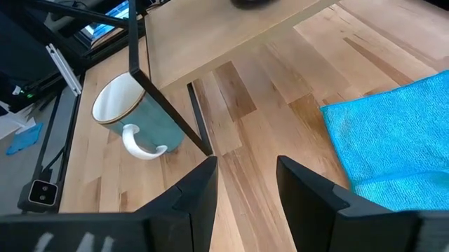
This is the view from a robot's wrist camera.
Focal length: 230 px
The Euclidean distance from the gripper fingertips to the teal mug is 23 centimetres.
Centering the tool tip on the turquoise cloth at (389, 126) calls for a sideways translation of 18 centimetres to the right.
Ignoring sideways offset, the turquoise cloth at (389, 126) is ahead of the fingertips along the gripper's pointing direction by 16 centimetres.
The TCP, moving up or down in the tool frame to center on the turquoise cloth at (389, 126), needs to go 4 centimetres down.
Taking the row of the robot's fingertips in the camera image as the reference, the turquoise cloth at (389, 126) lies above it.
